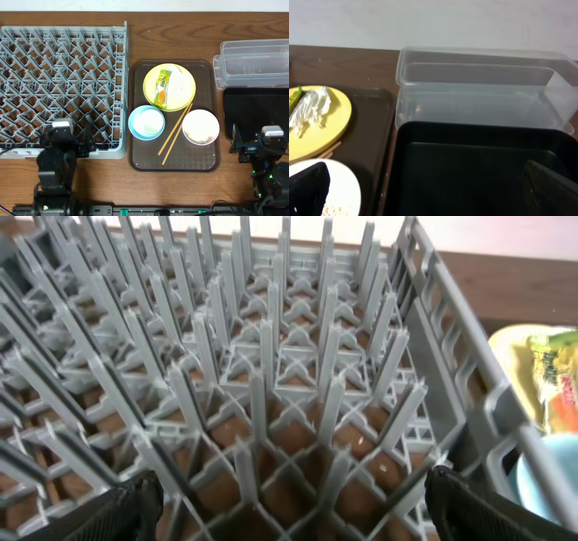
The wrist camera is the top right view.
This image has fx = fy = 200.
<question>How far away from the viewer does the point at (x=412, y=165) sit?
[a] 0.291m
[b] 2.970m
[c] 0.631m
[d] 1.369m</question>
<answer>a</answer>
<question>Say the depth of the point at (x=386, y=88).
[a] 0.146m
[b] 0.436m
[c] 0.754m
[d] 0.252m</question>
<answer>b</answer>
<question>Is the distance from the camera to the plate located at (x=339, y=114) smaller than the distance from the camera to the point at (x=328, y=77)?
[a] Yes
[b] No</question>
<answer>a</answer>
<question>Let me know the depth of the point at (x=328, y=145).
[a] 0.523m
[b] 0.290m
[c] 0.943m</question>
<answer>b</answer>
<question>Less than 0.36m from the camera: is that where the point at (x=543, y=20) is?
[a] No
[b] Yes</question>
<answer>a</answer>
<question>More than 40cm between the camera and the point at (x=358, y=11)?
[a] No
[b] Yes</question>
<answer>b</answer>
